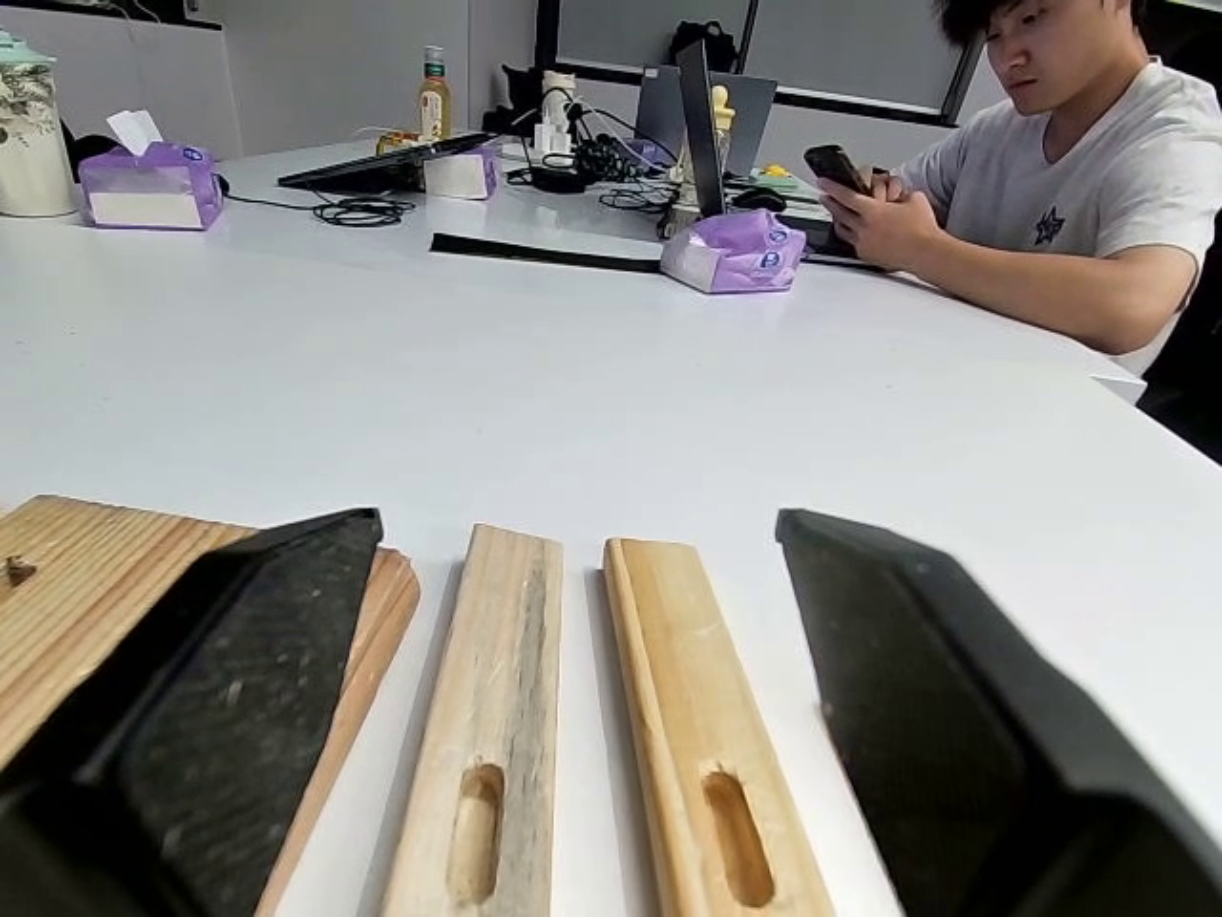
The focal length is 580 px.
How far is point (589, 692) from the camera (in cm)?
18.5
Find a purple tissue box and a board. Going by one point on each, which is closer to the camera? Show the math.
Purple tissue box: at (163, 190), depth ≈ 53.0 cm
Board: at (728, 835), depth ≈ 13.8 cm
Comparison: 13.8 < 53.0
Closer to the camera: board
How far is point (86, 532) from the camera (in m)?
0.189
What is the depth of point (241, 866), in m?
0.063
